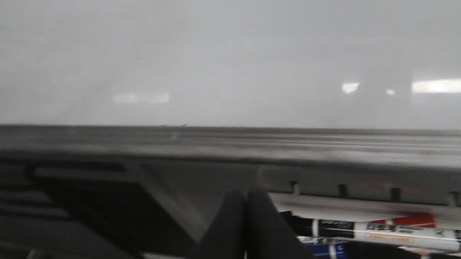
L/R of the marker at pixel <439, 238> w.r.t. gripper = right
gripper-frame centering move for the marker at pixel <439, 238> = right 14.4 cm; down 11.4 cm
